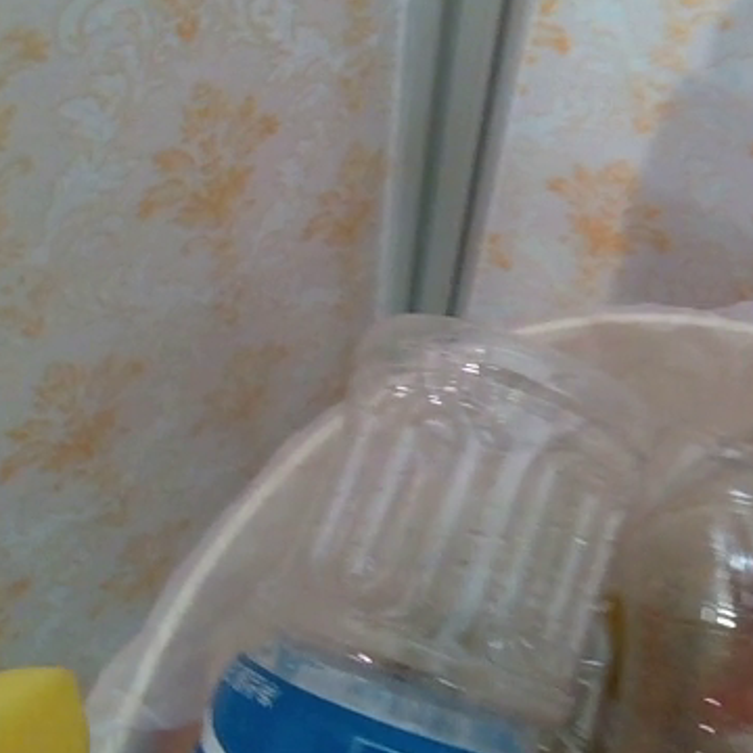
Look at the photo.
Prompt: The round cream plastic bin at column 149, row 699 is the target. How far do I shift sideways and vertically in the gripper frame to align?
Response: left 2.8 in / down 2.2 in

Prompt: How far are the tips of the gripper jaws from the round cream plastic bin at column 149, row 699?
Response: around 4.2 in

